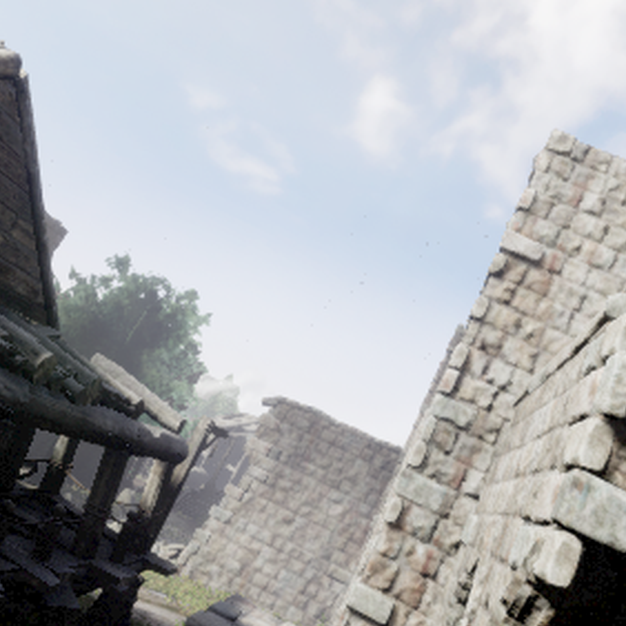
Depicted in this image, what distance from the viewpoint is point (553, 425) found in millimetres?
6638

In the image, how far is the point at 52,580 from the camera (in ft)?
36.2

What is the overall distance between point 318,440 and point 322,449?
0.34 metres

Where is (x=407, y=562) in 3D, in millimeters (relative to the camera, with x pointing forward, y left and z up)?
(10380, -1425, -3510)

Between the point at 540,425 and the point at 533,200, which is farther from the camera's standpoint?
the point at 533,200

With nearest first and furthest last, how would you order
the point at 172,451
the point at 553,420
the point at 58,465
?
the point at 553,420
the point at 172,451
the point at 58,465

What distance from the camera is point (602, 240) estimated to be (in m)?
11.2

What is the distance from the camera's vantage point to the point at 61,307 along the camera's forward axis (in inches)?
1270

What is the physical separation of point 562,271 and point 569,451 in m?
6.59

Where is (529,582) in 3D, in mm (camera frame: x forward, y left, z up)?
(4980, -1539, -1860)

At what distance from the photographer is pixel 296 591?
24.2m

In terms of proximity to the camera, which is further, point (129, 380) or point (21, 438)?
point (129, 380)

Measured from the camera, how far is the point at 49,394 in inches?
421

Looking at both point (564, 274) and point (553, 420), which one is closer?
point (553, 420)

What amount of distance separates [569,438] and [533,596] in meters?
1.15

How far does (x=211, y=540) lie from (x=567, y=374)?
20032mm

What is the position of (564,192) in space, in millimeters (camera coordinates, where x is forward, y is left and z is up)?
(11505, -4336, 2064)

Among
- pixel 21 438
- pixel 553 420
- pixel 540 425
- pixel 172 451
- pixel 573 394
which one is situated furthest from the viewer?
pixel 172 451

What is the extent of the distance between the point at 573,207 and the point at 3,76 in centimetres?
893

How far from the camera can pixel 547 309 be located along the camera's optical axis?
11041 millimetres

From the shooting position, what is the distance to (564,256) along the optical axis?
11.2m

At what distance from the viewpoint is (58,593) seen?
1171 cm

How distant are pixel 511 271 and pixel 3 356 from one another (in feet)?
24.1
